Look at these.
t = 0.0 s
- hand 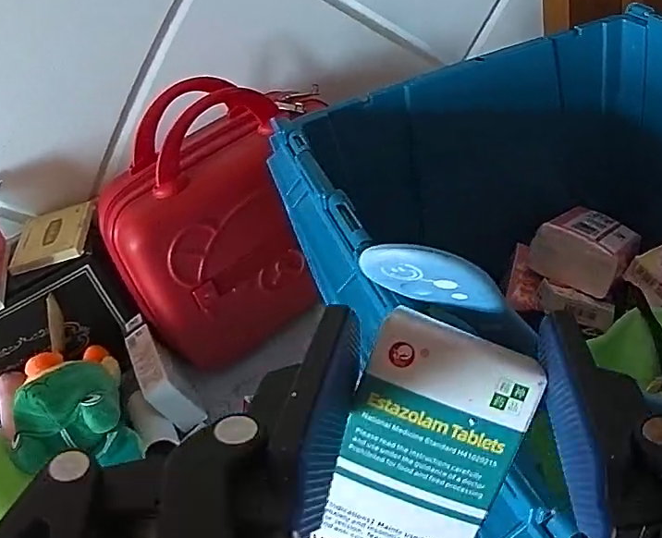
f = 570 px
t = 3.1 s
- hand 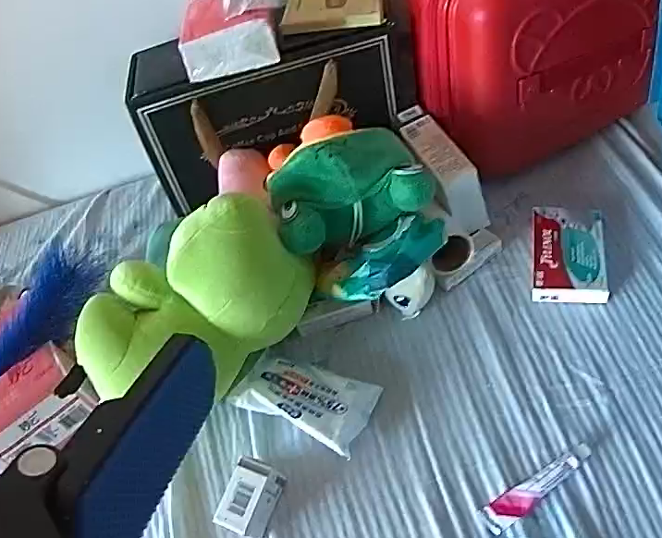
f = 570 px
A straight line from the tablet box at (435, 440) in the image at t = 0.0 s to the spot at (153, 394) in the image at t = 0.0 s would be 50.7 centimetres long.
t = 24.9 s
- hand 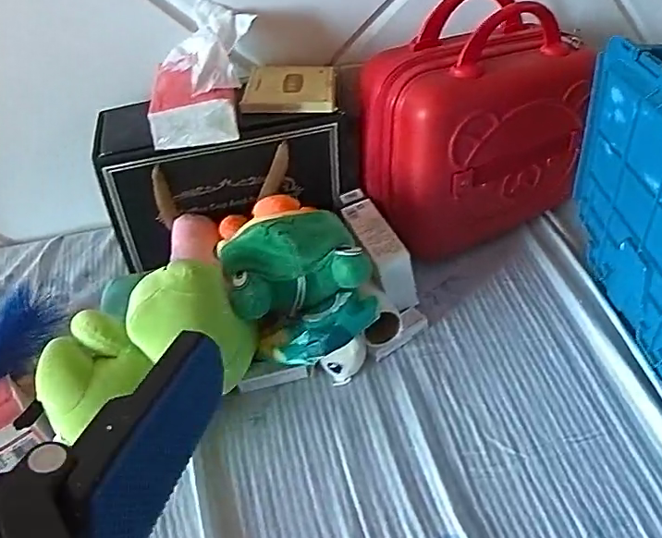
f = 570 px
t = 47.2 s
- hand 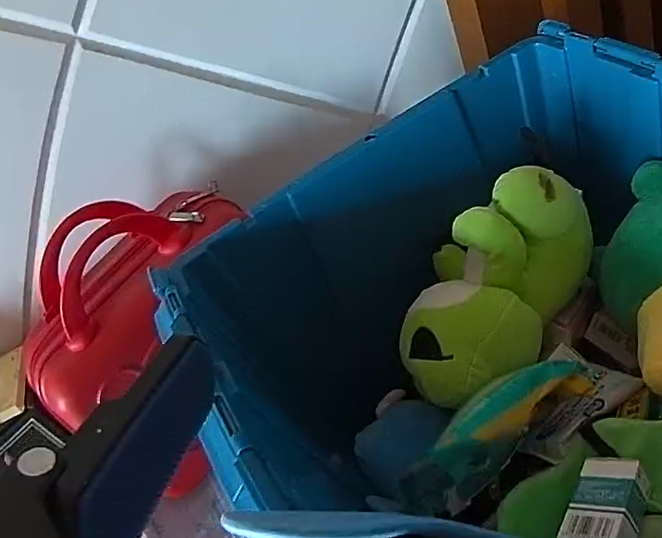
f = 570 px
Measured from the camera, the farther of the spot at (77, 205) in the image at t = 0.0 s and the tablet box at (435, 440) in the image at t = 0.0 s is the spot at (77, 205) in the image at t = 0.0 s.
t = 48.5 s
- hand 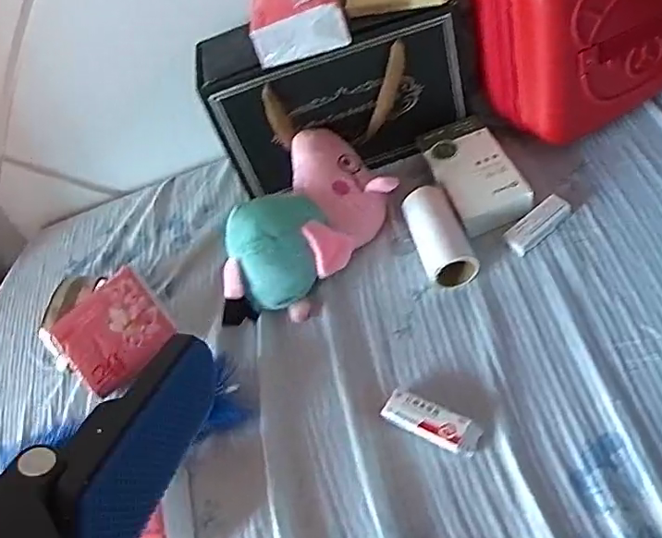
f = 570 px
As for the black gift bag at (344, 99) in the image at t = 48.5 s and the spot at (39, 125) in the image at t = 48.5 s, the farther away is the spot at (39, 125) in the image at t = 48.5 s.
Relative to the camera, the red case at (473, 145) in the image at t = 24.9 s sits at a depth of 55.4 centimetres.
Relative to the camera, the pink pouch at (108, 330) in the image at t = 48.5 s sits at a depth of 49.8 centimetres.
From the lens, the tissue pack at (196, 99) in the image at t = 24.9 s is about 51.2 centimetres away.
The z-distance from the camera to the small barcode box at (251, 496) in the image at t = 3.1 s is 40.4 centimetres.
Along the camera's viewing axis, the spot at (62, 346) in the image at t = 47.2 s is 50.0 centimetres out.
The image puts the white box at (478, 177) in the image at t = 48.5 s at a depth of 54.2 centimetres.
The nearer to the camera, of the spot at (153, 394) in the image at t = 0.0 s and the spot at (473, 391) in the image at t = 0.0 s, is the spot at (473, 391) in the image at t = 0.0 s.
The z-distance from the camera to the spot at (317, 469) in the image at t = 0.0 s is 9.0 centimetres.
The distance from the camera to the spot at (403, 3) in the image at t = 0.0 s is 70.6 centimetres.
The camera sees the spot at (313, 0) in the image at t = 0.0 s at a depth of 65.8 centimetres.
